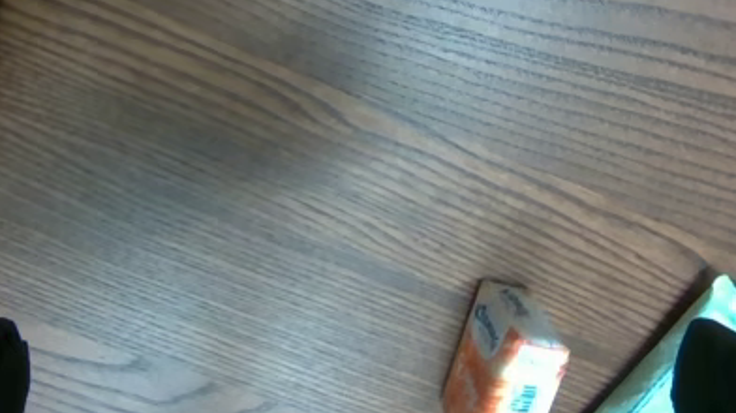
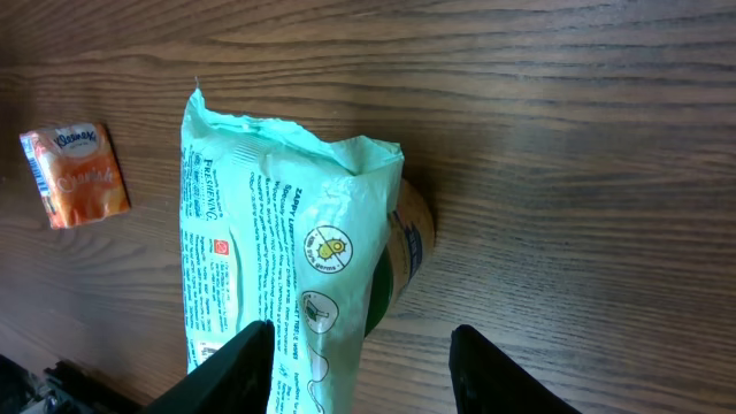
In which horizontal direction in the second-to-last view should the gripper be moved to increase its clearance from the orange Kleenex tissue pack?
Left
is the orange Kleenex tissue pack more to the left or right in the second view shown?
Left
